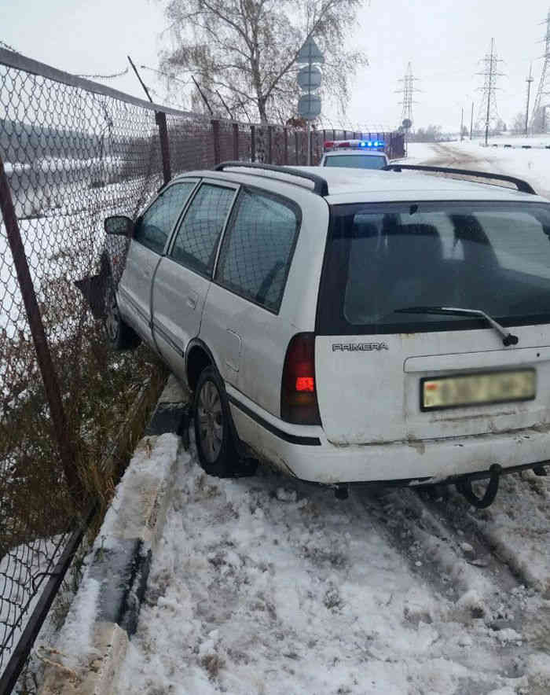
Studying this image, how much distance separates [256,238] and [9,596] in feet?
6.67

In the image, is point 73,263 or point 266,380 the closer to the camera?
point 266,380

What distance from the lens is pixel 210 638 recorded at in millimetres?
2482

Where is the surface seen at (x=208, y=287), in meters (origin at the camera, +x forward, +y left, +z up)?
(3.68, 0.38, 0.34)

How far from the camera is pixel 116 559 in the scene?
2707 mm

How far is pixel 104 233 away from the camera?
18.6 ft

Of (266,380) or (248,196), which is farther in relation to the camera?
(248,196)

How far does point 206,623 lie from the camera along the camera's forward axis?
2.57 m

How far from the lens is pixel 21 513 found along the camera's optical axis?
10.3 feet

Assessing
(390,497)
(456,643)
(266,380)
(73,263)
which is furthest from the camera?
(73,263)

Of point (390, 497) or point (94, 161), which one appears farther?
point (94, 161)

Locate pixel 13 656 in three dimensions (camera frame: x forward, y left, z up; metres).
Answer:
(2.35, 0.96, -1.13)

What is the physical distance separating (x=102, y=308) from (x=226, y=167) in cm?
223

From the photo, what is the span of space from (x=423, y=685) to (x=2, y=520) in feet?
7.26

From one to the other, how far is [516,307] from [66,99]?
3.19 meters

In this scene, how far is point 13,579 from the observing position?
2768 millimetres

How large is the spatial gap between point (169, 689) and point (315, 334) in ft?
4.72

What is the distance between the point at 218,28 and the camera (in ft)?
95.0

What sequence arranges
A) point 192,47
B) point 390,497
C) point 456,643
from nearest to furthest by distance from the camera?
point 456,643 → point 390,497 → point 192,47

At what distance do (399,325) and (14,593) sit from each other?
215 centimetres

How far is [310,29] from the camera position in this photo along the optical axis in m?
29.0

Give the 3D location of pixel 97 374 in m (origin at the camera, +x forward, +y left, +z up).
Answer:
(4.96, 1.38, -0.21)

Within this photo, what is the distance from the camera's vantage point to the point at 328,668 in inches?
92.8
